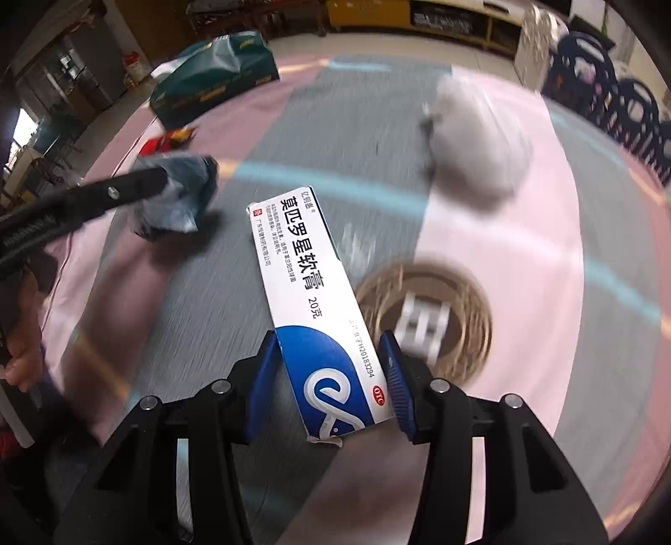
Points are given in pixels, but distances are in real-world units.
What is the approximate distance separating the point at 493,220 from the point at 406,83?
0.184 metres

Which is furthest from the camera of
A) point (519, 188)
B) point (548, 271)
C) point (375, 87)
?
point (375, 87)

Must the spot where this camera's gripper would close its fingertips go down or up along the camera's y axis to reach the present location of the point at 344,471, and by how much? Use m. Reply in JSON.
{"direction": "down", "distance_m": 0.068}

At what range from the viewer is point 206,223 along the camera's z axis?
18.0 cm

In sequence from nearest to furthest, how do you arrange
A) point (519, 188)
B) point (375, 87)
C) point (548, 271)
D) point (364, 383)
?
point (364, 383)
point (548, 271)
point (519, 188)
point (375, 87)

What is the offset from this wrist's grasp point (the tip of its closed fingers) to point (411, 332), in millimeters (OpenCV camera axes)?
(41, -5, 0)

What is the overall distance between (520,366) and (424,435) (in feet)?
0.305

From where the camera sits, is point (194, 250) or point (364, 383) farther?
point (194, 250)

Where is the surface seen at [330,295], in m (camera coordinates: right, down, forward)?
(-0.001, 0.011, 0.122)

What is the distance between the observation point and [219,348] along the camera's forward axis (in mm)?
141

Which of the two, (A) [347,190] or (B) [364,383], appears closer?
(B) [364,383]

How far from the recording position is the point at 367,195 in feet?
0.543

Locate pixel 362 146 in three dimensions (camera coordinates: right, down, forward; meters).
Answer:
(0.023, -0.098, 0.184)

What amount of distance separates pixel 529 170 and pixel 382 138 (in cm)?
12.8

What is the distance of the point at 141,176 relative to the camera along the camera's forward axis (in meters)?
0.106

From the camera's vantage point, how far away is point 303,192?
0.479ft

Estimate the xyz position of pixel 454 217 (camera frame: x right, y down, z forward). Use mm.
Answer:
(78, -35, 150)

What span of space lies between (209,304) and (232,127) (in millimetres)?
183

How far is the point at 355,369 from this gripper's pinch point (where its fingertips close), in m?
0.025

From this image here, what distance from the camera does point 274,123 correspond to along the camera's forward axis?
0.212 metres

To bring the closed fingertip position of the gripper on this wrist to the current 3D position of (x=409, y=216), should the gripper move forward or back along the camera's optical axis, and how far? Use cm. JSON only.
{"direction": "forward", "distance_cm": 2.6}

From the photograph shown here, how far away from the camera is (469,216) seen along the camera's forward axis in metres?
0.149

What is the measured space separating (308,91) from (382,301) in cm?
23.3

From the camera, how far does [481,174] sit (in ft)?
0.430

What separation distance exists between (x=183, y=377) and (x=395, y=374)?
0.430 ft

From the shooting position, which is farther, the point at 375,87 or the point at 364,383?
the point at 375,87

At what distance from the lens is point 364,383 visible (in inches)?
4.10
